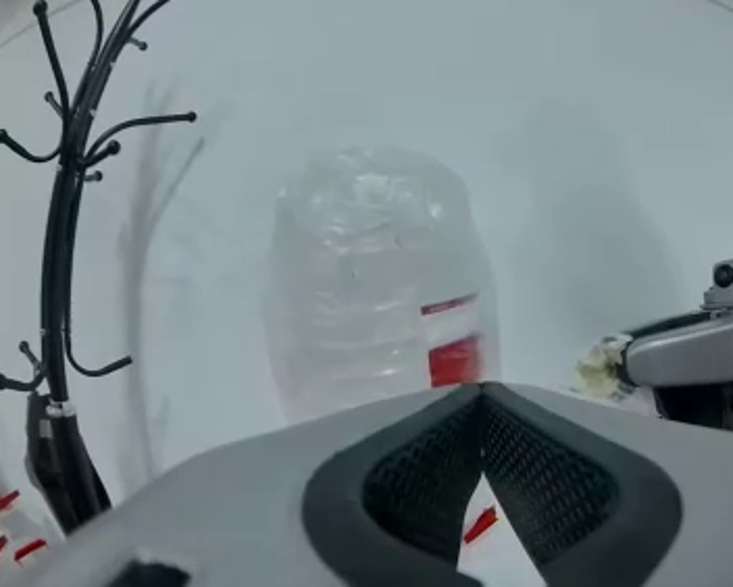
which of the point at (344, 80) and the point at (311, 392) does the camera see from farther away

The point at (344, 80) is the more distant one.

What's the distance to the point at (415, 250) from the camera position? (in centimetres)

It's roughly 30.0 centimeters from the lens.

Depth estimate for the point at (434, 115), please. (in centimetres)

About 54.4 centimeters.

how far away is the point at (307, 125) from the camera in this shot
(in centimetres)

That's 59.6 centimeters.

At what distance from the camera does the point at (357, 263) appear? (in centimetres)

The depth is 29.4 centimeters.

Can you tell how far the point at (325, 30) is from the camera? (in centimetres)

I'd estimate 58.3 centimeters.

